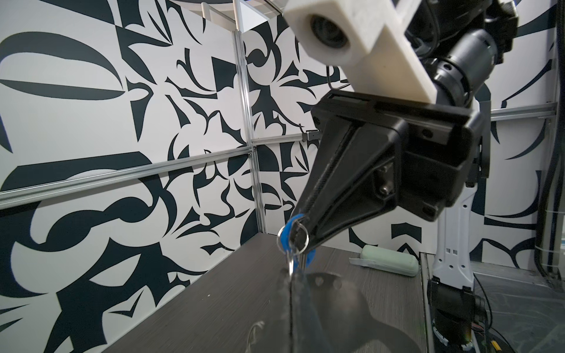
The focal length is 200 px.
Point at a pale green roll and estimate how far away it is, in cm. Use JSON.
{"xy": [383, 259], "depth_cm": 66.1}
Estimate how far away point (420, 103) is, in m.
0.109
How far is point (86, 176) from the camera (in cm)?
50.1
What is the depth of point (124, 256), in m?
0.578
